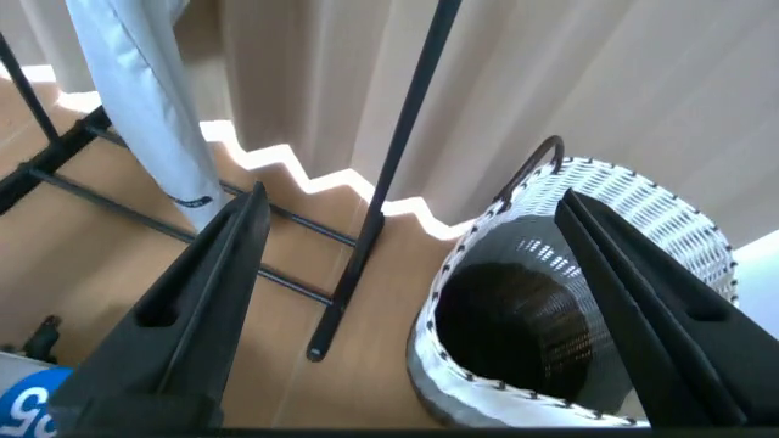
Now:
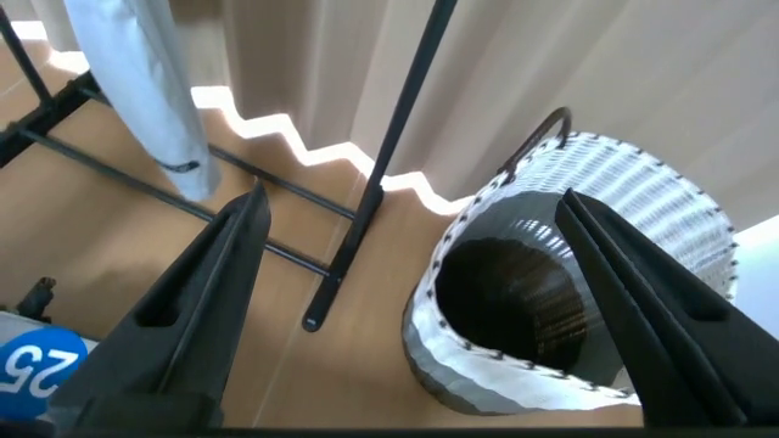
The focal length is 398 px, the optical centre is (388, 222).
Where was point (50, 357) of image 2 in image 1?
hidden
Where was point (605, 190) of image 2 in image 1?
hidden
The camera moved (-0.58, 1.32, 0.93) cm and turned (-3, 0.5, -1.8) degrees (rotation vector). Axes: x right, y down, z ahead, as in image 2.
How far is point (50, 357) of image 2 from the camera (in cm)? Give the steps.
In image 1: hidden, so can't triangulate
Depth ≈ 47.0 cm
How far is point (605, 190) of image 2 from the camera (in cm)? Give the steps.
In image 1: hidden, so can't triangulate
Depth ≈ 69.0 cm
